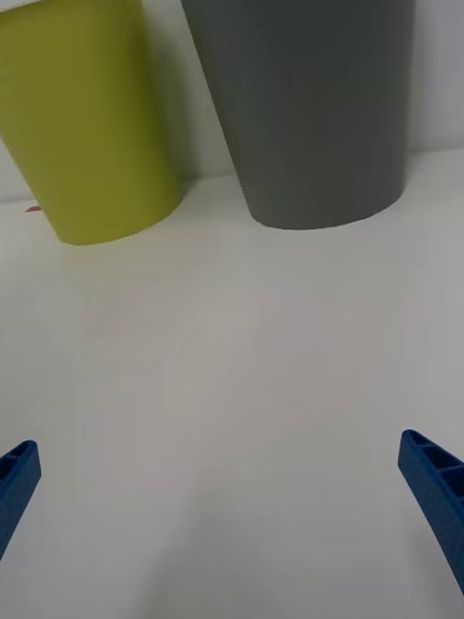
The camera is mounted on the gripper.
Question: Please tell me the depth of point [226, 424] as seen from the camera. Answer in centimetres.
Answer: 27.9

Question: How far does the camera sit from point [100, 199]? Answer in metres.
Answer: 0.514

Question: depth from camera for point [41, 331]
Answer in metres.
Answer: 0.410

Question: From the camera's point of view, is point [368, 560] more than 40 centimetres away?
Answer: No

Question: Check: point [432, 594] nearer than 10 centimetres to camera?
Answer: No

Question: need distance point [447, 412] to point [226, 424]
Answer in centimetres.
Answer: 11.7

